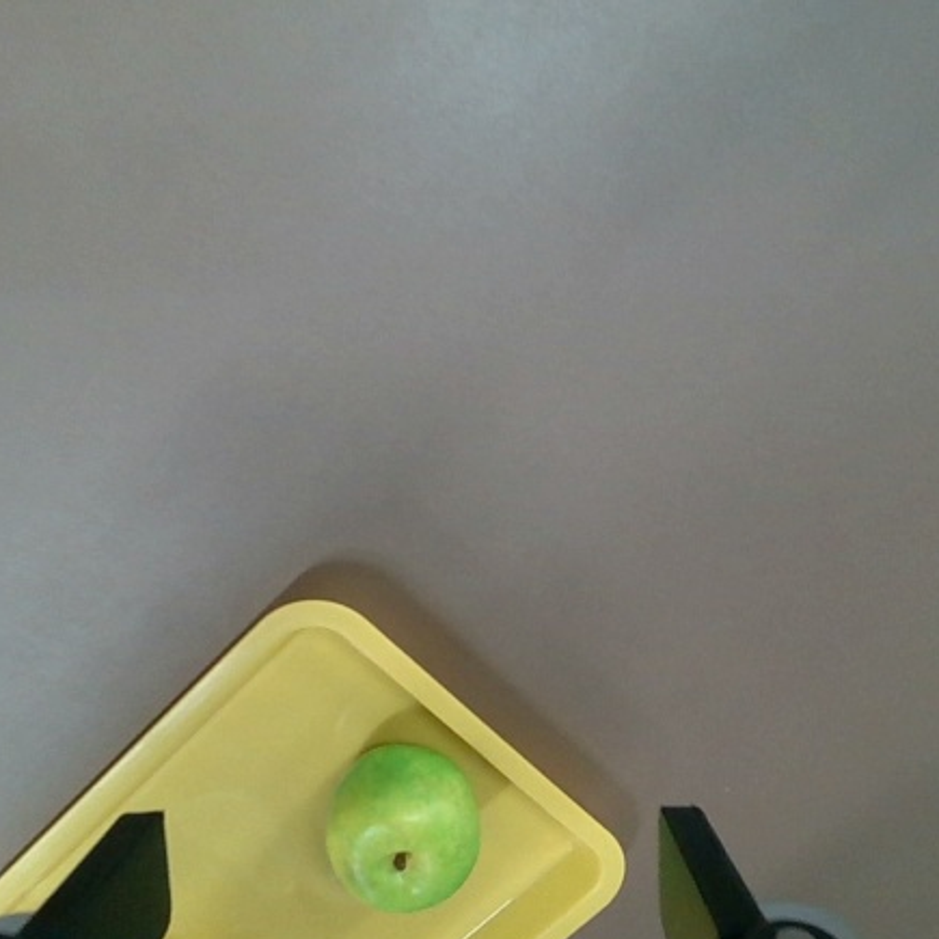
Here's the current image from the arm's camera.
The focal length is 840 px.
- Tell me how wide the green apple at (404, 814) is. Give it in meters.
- About 0.078 m
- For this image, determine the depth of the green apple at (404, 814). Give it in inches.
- About 16.1 in
